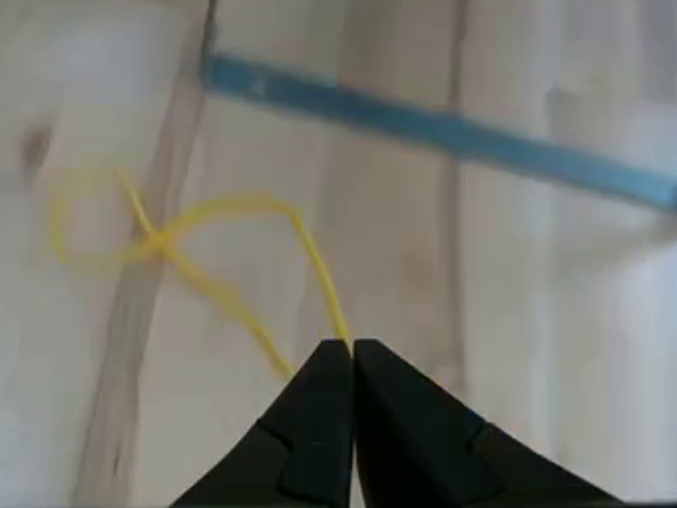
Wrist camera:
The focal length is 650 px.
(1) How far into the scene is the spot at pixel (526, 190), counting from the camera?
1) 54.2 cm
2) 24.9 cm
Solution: 2) 24.9 cm
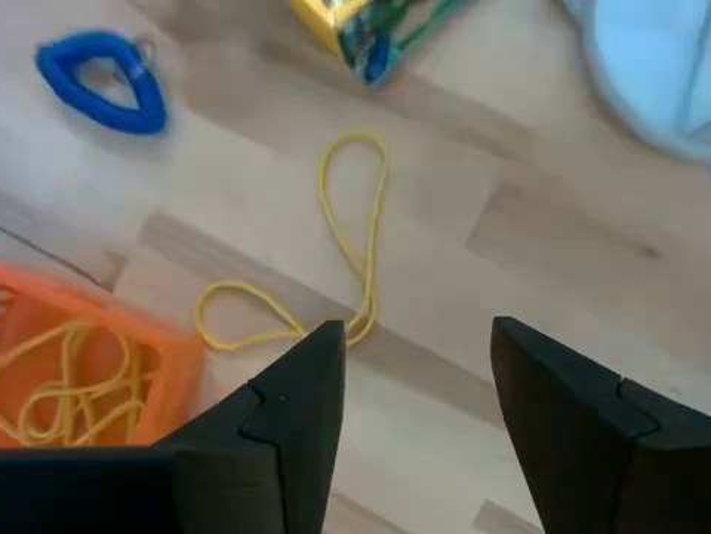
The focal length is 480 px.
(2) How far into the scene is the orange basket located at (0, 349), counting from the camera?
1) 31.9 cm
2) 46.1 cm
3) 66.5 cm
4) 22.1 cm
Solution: 4) 22.1 cm
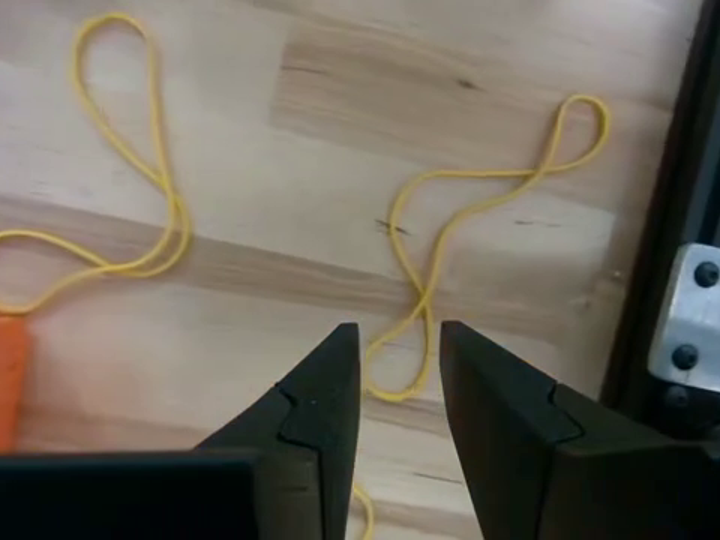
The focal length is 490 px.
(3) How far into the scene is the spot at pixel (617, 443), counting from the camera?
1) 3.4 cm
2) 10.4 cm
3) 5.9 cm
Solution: 3) 5.9 cm
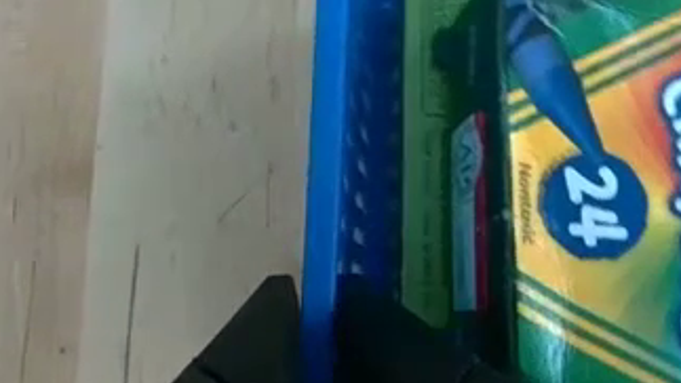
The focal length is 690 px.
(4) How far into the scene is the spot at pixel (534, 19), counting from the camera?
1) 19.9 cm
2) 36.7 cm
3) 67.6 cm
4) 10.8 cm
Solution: 4) 10.8 cm
